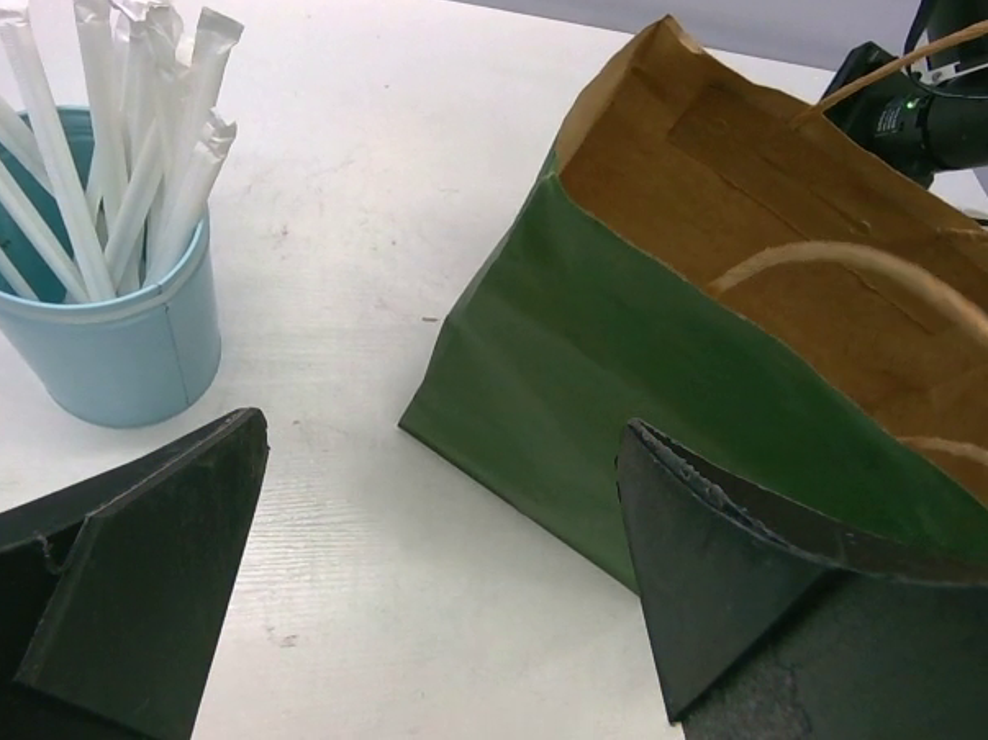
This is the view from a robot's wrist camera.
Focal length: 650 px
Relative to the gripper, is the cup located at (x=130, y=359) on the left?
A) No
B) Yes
B
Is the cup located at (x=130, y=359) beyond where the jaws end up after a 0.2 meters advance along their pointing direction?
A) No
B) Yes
A
